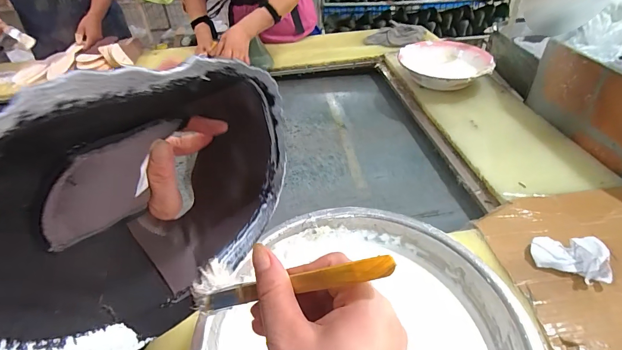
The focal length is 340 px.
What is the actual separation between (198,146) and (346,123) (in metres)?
0.697

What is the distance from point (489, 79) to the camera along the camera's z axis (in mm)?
939

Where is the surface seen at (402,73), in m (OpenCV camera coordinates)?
(0.281, -0.312, 1.041)

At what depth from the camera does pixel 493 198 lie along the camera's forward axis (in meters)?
0.648

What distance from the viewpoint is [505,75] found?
0.968 metres

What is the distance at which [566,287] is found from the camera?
47.3cm

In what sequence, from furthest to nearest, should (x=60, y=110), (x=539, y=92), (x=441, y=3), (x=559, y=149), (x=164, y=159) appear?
(x=441, y=3)
(x=539, y=92)
(x=559, y=149)
(x=164, y=159)
(x=60, y=110)

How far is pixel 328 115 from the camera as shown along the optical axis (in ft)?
3.249

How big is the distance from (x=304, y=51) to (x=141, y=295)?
114.0cm

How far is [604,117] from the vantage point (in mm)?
661

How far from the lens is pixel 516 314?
1.166 ft

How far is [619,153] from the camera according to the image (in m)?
0.654

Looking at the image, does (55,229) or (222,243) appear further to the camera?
(222,243)

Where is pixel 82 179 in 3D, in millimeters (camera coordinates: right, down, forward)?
(-102, 2, 151)

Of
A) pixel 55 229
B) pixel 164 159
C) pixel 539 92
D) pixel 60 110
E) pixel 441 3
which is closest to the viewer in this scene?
pixel 60 110

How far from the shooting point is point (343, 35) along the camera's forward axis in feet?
4.234

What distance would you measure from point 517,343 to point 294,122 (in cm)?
73.4

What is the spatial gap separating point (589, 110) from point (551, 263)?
397 millimetres

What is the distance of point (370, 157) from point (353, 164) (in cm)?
5.5

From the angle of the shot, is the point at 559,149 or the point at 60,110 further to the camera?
the point at 559,149

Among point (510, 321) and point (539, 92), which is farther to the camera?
point (539, 92)

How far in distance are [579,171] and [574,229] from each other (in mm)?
177

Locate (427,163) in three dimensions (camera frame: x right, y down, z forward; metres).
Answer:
(0.275, -0.027, 0.800)
